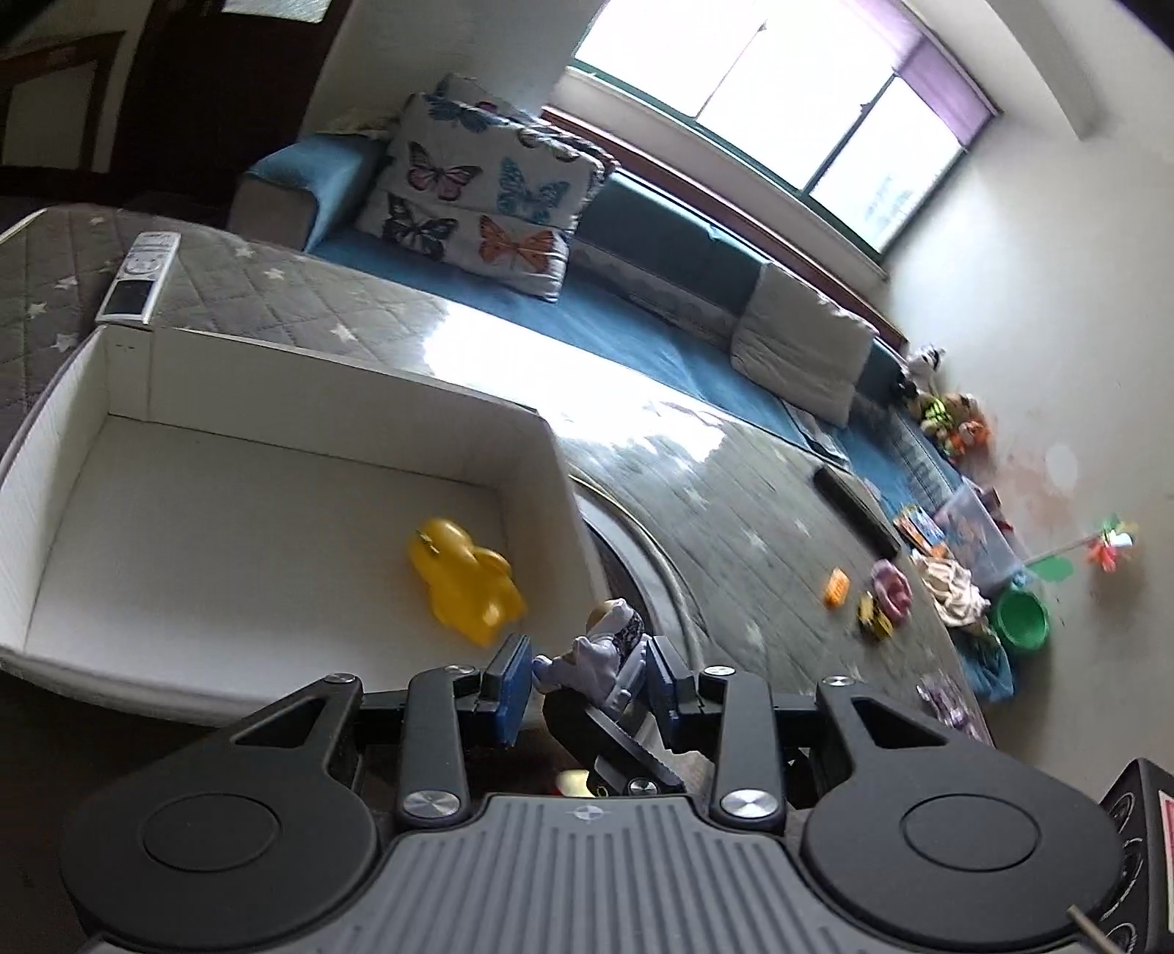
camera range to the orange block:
50.2 centimetres
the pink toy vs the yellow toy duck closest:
The yellow toy duck
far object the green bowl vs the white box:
The green bowl
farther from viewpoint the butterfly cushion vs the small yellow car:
The butterfly cushion
